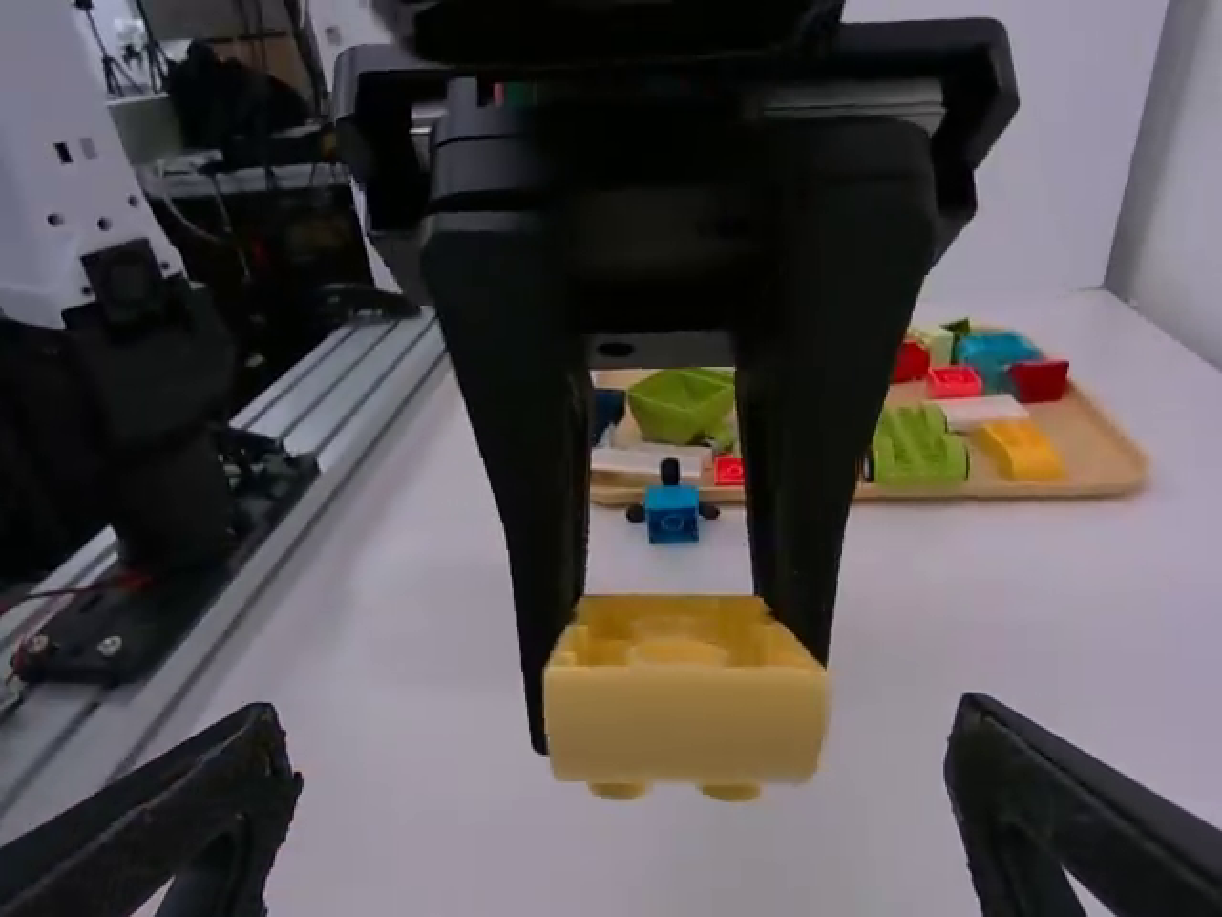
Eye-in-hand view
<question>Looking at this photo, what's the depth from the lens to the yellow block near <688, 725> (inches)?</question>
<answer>approximately 3.3 in</answer>
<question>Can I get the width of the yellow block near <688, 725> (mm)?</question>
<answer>approximately 32 mm</answer>
